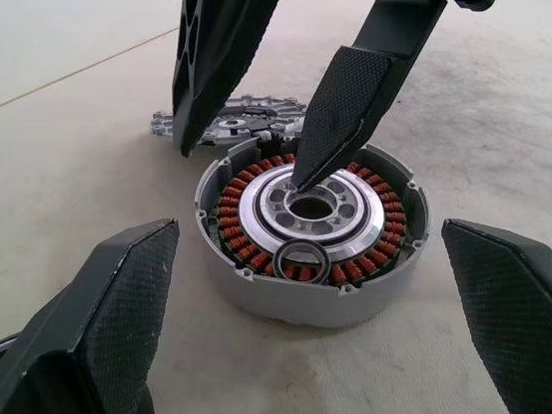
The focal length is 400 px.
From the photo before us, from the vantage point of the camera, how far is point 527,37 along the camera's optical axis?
35.4 cm

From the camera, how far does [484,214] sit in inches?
7.46

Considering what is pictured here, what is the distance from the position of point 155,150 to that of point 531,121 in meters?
0.234

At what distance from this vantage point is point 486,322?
8.2cm

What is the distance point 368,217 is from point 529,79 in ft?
0.739

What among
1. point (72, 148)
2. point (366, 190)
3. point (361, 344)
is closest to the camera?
point (361, 344)

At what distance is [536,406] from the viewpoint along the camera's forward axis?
0.067 metres

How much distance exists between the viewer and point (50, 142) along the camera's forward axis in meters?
0.231

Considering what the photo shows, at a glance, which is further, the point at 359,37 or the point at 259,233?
the point at 259,233

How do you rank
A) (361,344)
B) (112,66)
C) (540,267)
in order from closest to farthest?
(540,267), (361,344), (112,66)

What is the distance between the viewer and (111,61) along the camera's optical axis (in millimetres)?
310

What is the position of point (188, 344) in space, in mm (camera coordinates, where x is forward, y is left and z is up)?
(144, 32, -50)

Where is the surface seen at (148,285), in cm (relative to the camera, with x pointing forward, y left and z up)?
(8.2, 2.6, -1.6)

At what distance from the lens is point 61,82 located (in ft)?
0.935

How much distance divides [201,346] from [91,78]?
0.761 feet

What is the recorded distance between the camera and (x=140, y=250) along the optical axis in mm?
79

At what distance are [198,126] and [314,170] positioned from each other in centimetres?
4.6

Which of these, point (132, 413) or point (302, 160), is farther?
point (302, 160)

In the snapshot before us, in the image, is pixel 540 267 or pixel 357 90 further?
pixel 357 90

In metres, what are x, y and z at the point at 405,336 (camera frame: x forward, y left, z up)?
(0.147, -0.048, -0.048)

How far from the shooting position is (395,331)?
149 millimetres

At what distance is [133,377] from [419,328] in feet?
0.366

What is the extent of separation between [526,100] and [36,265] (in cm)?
30.8
